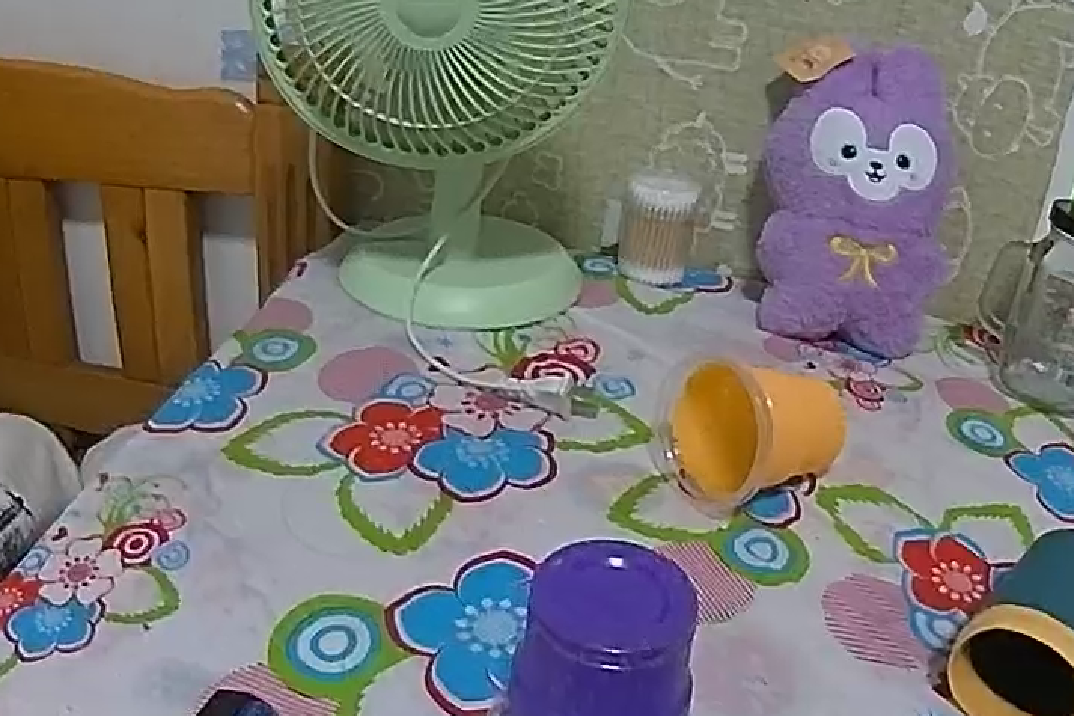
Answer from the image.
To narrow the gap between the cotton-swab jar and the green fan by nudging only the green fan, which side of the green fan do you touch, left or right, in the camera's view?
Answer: Left.
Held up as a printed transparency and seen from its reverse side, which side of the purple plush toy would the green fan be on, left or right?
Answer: Right.
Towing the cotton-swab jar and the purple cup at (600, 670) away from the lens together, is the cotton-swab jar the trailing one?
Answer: No.
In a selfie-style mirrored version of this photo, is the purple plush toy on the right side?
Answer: No.
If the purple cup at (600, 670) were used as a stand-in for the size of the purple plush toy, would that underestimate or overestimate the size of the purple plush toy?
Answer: Underestimate.
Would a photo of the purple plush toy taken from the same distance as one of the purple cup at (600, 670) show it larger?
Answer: Yes.
